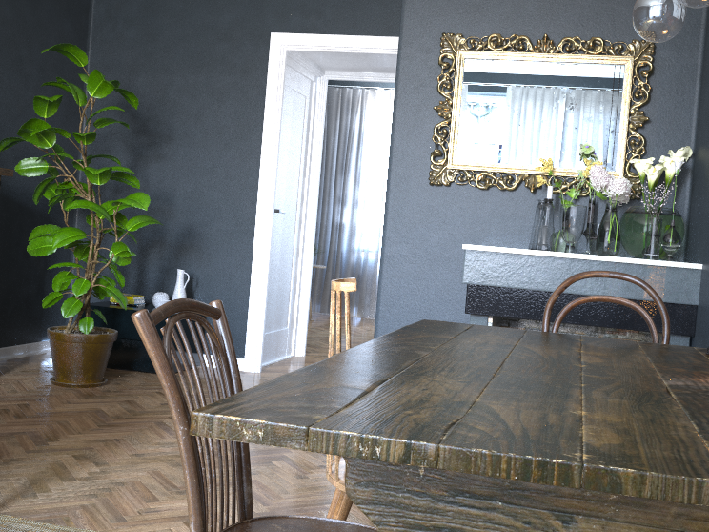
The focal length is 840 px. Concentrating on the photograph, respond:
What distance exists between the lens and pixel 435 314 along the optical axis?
4293mm

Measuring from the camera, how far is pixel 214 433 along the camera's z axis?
1.06 meters

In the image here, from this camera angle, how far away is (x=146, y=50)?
596 centimetres

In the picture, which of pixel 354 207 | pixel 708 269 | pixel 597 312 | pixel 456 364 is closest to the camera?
pixel 456 364

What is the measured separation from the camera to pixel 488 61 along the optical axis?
165 inches

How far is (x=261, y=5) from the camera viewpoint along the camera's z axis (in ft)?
18.8

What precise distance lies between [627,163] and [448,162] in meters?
0.87

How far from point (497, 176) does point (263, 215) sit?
6.58 ft

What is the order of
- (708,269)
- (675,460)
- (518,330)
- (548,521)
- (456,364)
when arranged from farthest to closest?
(708,269) > (518,330) > (456,364) > (548,521) > (675,460)

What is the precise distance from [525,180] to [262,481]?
1934mm

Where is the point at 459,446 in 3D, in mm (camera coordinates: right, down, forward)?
(123, 211, 984)

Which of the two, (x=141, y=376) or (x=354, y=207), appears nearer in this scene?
(x=141, y=376)

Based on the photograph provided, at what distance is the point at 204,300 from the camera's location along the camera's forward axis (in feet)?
19.2

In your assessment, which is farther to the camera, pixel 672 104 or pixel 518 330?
pixel 672 104

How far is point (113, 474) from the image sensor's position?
10.6ft

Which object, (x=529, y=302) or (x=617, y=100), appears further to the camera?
(x=617, y=100)

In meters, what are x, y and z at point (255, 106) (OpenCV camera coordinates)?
(-0.66, -1.08, 5.75)

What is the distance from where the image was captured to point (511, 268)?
3.60 metres

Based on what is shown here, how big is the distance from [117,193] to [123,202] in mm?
1127

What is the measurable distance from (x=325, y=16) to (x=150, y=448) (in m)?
3.21

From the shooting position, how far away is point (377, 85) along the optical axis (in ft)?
34.2

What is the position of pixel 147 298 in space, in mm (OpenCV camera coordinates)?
(-1437, 228, 5973)

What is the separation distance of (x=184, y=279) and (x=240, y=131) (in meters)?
1.09
